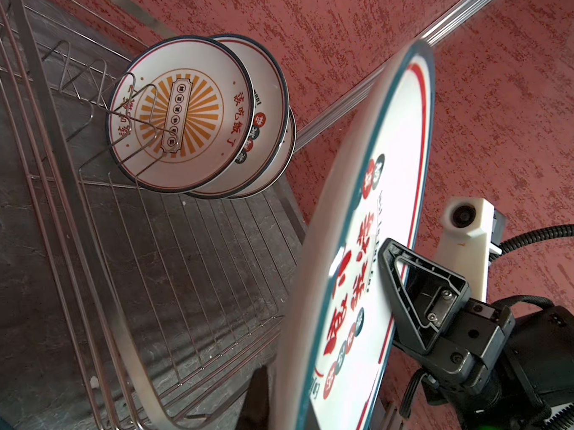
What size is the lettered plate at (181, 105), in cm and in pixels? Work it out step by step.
True span ≈ 17.9 cm
Edges: (154, 190), (206, 38)
Span in the image = √((206 − 154)² + (190 − 38)²) = 161 px
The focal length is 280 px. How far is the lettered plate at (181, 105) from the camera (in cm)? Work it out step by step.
Depth = focal length × true span ÷ span in the image = 280 × 17.9 ÷ 161 = 31.1 cm
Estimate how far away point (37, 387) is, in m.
0.20
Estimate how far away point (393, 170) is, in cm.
16.1
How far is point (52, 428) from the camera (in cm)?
19.1
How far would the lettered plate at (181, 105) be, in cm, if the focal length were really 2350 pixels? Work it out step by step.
Depth = focal length × true span ÷ span in the image = 2350 × 17.9 ÷ 161 = 261.3 cm
